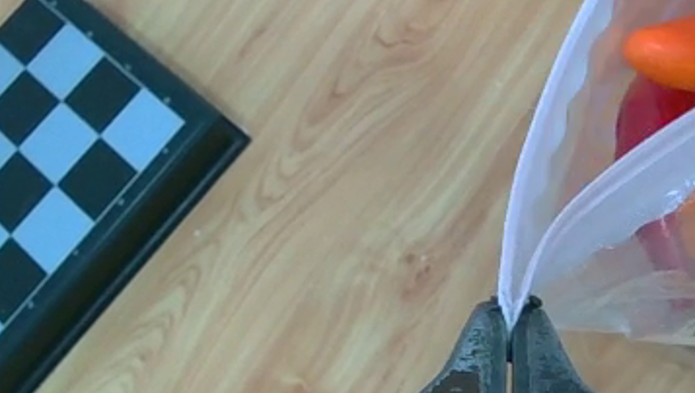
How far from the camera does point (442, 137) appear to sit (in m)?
0.467

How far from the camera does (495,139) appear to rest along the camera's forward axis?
455mm

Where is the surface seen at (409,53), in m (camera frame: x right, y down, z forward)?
(0.037, -0.082, 0.489)

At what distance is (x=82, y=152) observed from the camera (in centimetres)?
49.9

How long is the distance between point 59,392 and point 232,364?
104 mm

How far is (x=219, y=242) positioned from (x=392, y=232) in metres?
0.101

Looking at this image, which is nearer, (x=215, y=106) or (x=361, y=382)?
(x=361, y=382)

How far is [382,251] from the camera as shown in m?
0.459

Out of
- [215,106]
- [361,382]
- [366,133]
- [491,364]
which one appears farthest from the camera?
[215,106]

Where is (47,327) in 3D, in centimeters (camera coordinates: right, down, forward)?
(-15.7, 7.1, 49.0)

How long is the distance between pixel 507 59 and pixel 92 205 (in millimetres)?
238

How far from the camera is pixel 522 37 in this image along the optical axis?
18.38 inches

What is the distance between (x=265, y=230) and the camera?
1.600ft

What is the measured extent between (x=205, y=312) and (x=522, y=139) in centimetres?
19.9

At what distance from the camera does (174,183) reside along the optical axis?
0.488m

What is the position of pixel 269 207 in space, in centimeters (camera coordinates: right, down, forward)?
(-4.1, 0.6, 49.1)

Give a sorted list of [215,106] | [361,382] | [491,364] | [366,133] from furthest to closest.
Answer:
1. [215,106]
2. [366,133]
3. [361,382]
4. [491,364]

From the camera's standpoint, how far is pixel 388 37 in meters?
0.497

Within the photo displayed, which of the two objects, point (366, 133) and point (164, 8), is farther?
point (164, 8)

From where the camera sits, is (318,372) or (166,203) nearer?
(318,372)

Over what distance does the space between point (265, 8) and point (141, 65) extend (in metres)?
0.081

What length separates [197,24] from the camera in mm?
546

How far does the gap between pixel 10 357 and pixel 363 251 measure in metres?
0.191
